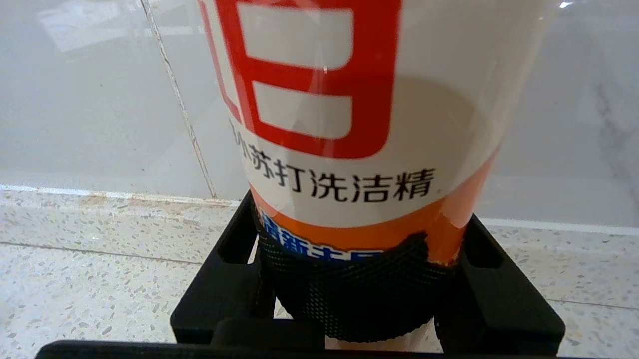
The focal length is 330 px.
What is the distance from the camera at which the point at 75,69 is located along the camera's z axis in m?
0.173

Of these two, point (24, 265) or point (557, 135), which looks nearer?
point (557, 135)

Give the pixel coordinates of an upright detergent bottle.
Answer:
[360, 100]

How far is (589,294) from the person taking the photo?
7.16 inches

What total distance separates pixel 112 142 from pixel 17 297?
117 mm

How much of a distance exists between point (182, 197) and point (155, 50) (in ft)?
0.298

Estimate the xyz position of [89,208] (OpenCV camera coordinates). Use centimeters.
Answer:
(-15.3, 1.6, 21.1)

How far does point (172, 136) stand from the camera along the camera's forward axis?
7.34 inches

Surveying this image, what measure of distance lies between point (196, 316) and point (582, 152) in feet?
0.592

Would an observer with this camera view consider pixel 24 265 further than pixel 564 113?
Yes

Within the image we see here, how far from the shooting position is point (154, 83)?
0.170 metres

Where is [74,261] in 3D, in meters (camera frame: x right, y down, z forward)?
(-0.173, 0.055, 0.225)

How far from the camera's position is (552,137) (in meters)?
0.155

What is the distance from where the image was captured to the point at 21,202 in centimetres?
22.2

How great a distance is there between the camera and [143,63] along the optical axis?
16.5 cm

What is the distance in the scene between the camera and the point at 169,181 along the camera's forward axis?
205mm

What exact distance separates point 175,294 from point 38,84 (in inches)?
5.71

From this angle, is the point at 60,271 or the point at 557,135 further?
the point at 60,271
